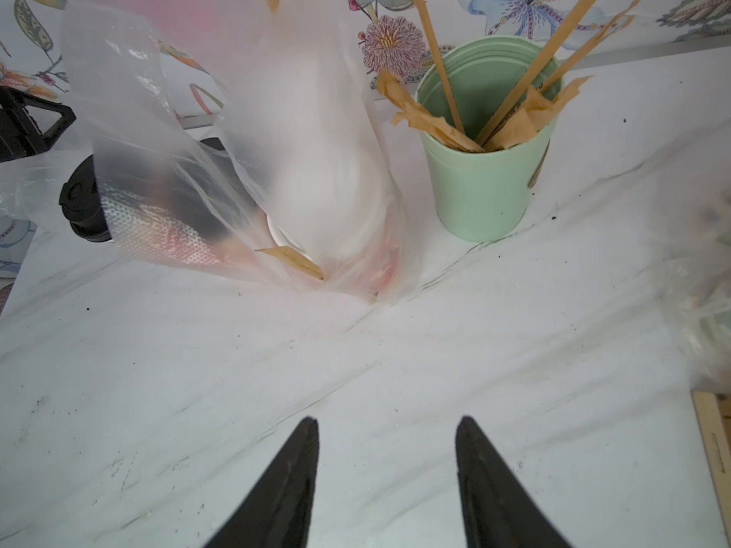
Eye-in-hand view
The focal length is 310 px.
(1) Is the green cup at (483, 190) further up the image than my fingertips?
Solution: yes
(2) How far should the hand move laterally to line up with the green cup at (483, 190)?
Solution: right by 0.08 m
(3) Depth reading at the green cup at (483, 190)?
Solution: 0.25 m
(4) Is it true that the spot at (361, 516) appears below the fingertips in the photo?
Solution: yes
